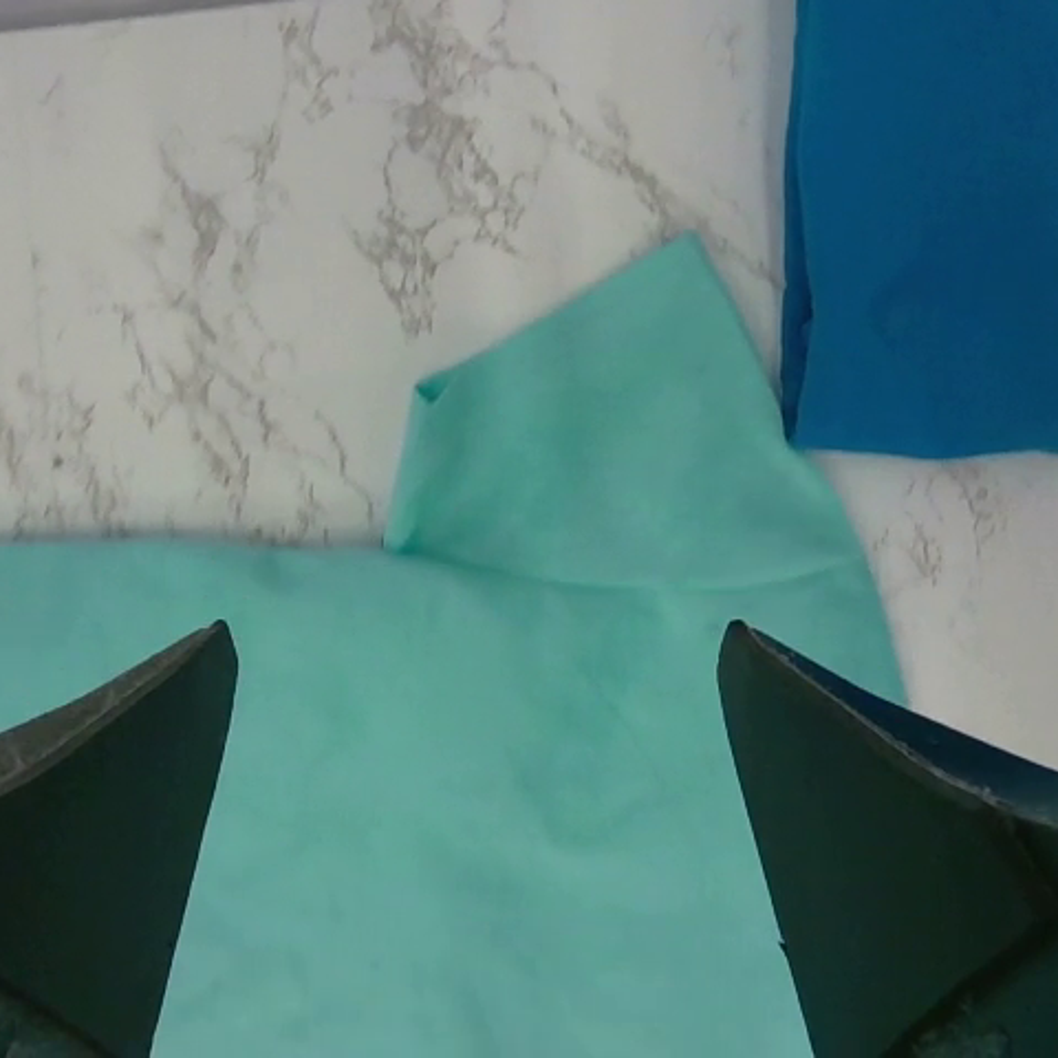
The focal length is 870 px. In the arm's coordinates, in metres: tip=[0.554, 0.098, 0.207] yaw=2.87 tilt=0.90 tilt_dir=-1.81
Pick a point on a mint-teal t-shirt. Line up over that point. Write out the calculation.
Mint-teal t-shirt: at (477, 849)
Going straight down, the gripper lands at: (495, 601)
Error right in the image ≈ -0.007 m
Error up in the image ≈ -0.097 m
Image right, in the arm's axes = (cos(yaw), sin(yaw)) = (cos(2.87), sin(2.87)) = (-0.963, 0.268)
Image up, in the arm's axes = (-sin(yaw), cos(yaw)) = (-0.268, -0.963)
Move = error right × image right + error up × image up = -0.007 × (-0.963, 0.268) + (-0.097) × (-0.268, -0.963) = (0.033, 0.092) m
Target = tip + move = (0.554, 0.098) + (0.033, 0.092) = (0.587, 0.190) m
Distance to move = √(0.033² + 0.092²) = 0.098 m
Lined up before the move (within 0.02 m)? 0.098 ≥ 0.02, so no
